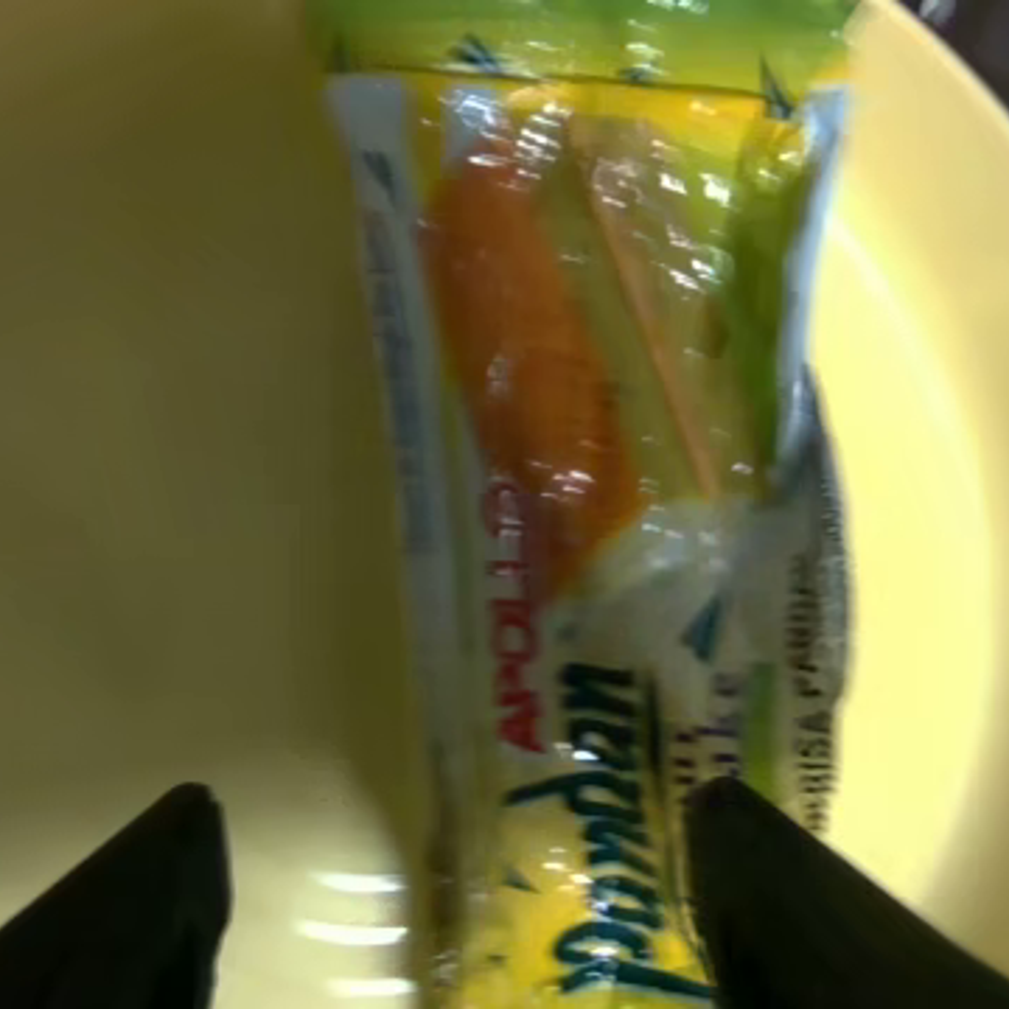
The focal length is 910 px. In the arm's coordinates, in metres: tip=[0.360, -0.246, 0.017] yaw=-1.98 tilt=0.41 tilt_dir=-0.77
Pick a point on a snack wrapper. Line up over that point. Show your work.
Snack wrapper: at (592, 138)
Where the gripper would land: (424, 785)
Error right in the image ≈ 0.016 m
Error up in the image ≈ 0.071 m
Image right, in the arm's axes = (cos(yaw), sin(yaw)) = (cos(-1.98), sin(-1.98)) = (-0.398, -0.917)
Image up, in the arm's axes = (-sin(yaw), cos(yaw)) = (0.917, -0.398)
Move = error right · image right + error up · image up = 0.016 · (-0.398, -0.917) + 0.071 · (0.917, -0.398) = (0.059, -0.043) m
Goal = tip + move = (0.360, -0.246) + (0.059, -0.043) = (0.419, -0.289) m
Distance to move = √(0.059² + (-0.043)²) = 0.073 m
Lined up before moving (within 0.02 m)? 0.073 ≥ 0.02, so no
